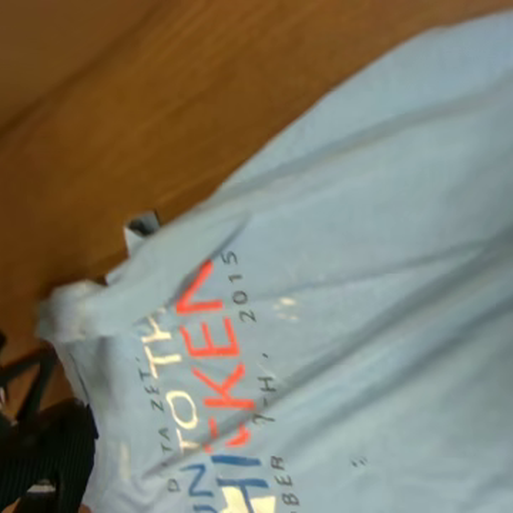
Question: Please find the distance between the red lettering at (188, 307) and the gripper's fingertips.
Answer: approx 12.4 inches

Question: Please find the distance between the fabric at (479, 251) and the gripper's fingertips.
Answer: approx 8.1 inches

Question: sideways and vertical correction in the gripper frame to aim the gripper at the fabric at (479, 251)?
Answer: right by 3.9 inches, then down by 1.6 inches

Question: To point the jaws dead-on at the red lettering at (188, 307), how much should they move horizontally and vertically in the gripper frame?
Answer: left by 4.1 inches, then down by 5.2 inches

